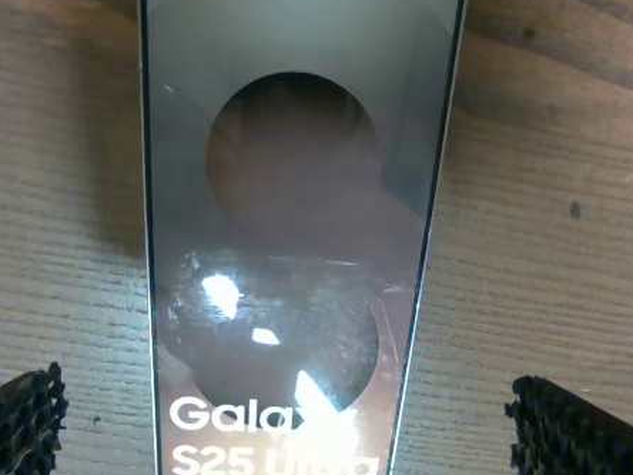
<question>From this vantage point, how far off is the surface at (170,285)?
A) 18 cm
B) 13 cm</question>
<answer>B)</answer>
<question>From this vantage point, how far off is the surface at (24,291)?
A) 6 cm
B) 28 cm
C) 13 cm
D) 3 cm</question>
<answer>C)</answer>
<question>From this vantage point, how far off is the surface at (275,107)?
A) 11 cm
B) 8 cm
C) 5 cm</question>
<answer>A)</answer>
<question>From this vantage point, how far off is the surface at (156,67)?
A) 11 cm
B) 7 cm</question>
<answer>A)</answer>
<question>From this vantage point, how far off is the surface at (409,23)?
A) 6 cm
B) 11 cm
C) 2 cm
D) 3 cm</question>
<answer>B)</answer>
